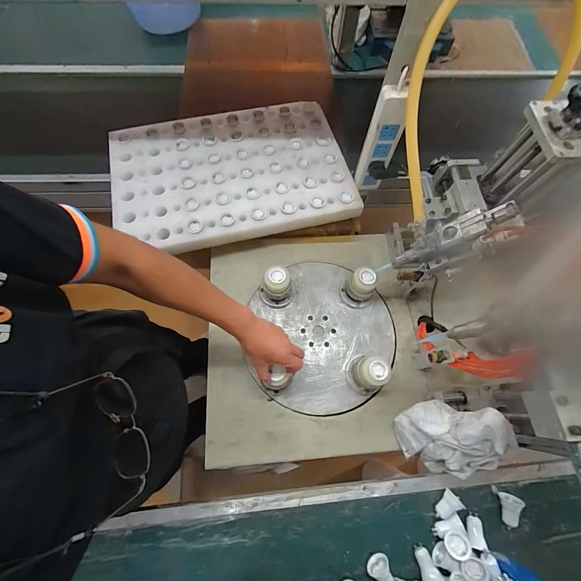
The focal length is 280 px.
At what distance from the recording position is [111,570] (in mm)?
433

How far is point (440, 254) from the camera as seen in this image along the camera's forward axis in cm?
46.4

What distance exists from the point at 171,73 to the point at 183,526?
45.86 inches

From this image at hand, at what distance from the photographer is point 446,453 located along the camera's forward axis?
48.2 centimetres

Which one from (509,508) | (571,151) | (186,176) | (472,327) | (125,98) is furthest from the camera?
(125,98)

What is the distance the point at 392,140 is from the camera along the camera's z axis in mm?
558

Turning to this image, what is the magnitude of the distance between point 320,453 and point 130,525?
33.7cm

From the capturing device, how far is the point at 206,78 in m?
0.869

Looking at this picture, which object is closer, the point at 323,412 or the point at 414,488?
the point at 414,488

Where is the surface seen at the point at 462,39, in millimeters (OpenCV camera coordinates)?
(627, -917, 1011)

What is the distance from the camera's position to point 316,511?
1.516ft

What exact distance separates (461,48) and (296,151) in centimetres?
89.0

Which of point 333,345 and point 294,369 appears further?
point 333,345

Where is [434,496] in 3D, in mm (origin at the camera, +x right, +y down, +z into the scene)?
(244, 350, 470)

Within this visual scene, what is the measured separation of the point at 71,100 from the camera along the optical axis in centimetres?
93.5

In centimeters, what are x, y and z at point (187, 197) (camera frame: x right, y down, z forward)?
(-23.7, -21.3, 63.5)

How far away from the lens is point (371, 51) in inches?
40.32

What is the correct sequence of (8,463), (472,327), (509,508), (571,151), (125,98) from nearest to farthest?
(8,463) < (472,327) < (571,151) < (509,508) < (125,98)

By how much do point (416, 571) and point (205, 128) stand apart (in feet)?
3.301

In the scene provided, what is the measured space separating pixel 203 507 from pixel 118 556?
142mm

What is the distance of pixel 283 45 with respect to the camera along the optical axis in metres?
1.024

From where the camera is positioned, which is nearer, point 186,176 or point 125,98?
point 186,176

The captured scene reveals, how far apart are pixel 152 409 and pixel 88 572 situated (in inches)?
12.24
